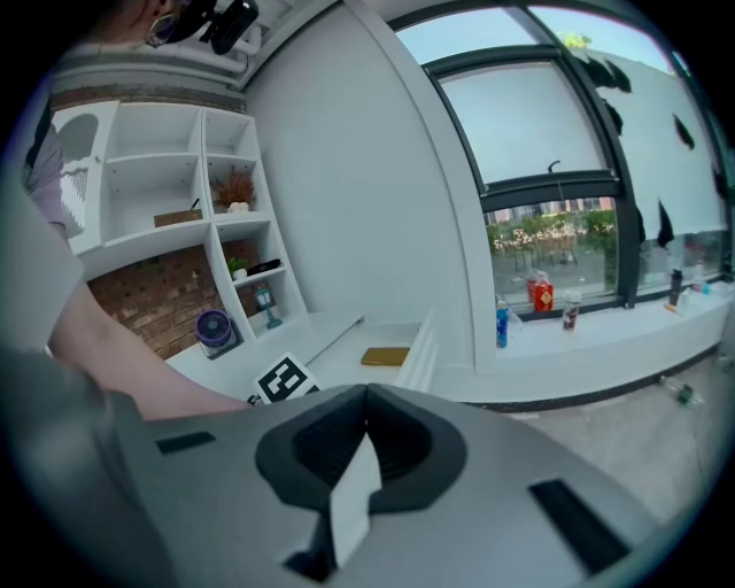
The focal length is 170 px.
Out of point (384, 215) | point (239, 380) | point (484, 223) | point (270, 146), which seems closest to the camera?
point (239, 380)

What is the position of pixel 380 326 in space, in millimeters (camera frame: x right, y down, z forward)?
(40, 106, 598)

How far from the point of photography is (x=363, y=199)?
0.644 meters

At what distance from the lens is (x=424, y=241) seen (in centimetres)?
61.6

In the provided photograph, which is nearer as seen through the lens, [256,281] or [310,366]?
[310,366]

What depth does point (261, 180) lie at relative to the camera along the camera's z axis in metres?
0.663

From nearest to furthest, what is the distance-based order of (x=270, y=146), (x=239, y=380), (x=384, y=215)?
1. (x=239, y=380)
2. (x=384, y=215)
3. (x=270, y=146)

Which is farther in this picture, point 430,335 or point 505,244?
point 505,244

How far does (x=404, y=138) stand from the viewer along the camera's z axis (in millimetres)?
507

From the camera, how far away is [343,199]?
67.3 centimetres

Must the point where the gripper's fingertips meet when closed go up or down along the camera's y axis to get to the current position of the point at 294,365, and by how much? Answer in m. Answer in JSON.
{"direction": "down", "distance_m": 0.033}

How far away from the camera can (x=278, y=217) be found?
828 mm

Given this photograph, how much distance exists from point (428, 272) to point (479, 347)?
38.9 centimetres

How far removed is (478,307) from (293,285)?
81.0 cm

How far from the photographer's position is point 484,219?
502mm

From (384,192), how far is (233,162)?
2.343 feet

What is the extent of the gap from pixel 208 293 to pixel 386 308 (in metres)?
0.886

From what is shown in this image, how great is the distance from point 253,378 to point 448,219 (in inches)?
30.69

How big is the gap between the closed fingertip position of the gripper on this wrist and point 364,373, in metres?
0.410

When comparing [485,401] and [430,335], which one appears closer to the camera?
[430,335]

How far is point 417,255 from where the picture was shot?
2.109ft

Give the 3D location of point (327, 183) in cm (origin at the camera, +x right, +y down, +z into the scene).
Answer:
(-18.2, -49.9, 67.2)

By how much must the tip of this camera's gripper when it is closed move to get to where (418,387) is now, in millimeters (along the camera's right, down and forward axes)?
(111, 139, 225)

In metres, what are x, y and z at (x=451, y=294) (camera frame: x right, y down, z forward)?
(0.324, -0.007, 0.640)

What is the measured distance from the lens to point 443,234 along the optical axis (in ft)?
1.912

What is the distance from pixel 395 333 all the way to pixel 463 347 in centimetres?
35.8

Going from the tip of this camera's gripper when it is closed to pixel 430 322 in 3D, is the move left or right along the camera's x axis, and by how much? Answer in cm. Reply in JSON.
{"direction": "right", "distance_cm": 17.3}
